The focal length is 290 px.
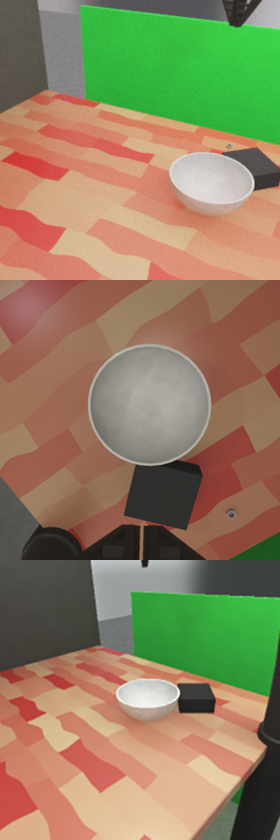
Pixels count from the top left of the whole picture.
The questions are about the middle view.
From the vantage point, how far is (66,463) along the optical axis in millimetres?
431

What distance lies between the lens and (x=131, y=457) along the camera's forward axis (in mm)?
369

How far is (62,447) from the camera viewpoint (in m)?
0.426

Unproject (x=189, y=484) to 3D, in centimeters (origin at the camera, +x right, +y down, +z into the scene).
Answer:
(6.5, 8.5, 38.5)

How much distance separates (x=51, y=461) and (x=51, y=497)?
0.058m

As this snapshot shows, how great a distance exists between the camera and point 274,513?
1.406 ft

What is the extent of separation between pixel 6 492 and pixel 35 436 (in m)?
0.978

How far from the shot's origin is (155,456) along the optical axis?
0.375 metres

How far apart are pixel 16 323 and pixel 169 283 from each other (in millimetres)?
208

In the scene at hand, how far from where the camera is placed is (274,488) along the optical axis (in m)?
0.420

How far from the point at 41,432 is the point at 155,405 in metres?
0.168

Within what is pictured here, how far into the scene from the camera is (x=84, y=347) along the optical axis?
394 millimetres

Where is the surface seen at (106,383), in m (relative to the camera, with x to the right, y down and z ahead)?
(-0.043, -0.046, 0.373)

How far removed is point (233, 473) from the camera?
41.9cm
